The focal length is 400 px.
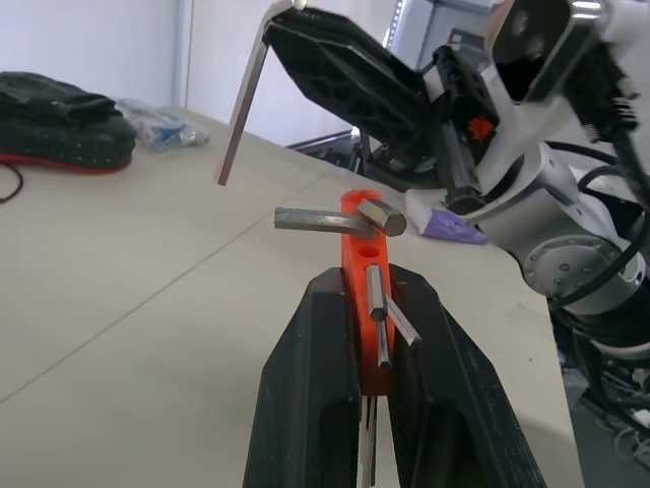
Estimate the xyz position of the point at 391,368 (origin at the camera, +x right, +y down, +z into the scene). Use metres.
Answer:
(0.011, 0.022, 0.071)

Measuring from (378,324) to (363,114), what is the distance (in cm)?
9.5

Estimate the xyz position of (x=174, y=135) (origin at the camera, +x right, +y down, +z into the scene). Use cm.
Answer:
(-25.2, -18.2, 65.5)

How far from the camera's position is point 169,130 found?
2.130 ft

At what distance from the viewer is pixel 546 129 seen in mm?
156

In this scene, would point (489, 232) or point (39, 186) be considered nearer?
point (489, 232)

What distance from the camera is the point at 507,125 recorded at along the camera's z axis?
0.157 metres

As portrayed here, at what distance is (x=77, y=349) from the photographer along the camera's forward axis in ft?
0.966

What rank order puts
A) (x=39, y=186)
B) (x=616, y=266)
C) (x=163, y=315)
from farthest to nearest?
1. (x=39, y=186)
2. (x=163, y=315)
3. (x=616, y=266)

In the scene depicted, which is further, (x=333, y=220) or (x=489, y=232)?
(x=489, y=232)

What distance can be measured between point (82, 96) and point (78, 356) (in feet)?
1.271

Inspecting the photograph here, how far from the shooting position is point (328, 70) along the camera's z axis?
0.128 metres

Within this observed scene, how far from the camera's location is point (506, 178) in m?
0.195

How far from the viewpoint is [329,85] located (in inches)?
5.22

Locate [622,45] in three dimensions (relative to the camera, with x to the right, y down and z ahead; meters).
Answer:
(0.090, -0.062, 0.122)

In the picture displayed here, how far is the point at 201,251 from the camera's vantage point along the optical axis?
43.8 centimetres

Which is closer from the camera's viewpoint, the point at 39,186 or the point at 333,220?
the point at 333,220

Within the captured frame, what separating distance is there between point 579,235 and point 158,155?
0.596 m

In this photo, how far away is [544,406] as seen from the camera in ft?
1.230

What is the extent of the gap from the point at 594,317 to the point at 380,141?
0.182 m

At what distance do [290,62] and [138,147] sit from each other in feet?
1.948

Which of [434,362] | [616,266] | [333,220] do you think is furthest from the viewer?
[616,266]

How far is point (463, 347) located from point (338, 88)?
9.4 centimetres
